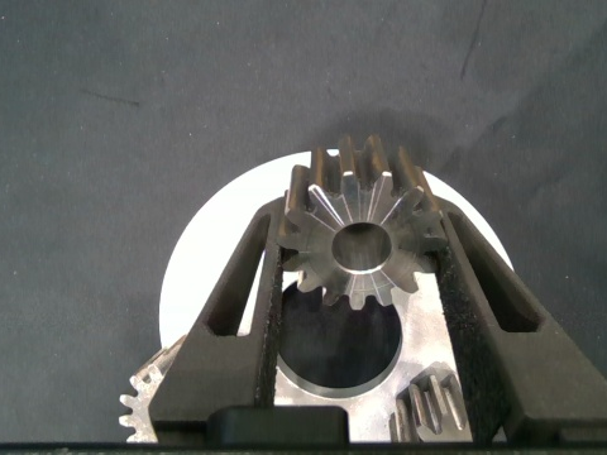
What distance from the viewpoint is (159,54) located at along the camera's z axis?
0.157 m

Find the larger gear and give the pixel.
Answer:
(358, 240)

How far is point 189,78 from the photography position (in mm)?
156

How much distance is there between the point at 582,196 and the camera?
0.470 ft

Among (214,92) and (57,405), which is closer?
(214,92)

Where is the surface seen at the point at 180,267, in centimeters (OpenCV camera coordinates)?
(-4.8, 1.6, 16.2)

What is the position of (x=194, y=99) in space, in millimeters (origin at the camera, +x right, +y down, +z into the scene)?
(-41, -49, 157)

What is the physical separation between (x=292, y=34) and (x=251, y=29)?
16mm

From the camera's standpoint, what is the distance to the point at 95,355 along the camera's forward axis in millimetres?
178

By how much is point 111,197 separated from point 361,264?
113 mm

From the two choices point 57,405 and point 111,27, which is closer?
point 111,27

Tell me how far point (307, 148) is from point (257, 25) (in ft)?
0.158

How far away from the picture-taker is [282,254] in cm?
10.2

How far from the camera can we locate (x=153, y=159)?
163mm

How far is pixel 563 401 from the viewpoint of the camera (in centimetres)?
6.4

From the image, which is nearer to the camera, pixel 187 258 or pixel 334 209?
pixel 334 209

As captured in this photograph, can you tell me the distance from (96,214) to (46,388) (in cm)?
8.4

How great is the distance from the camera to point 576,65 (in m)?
0.138
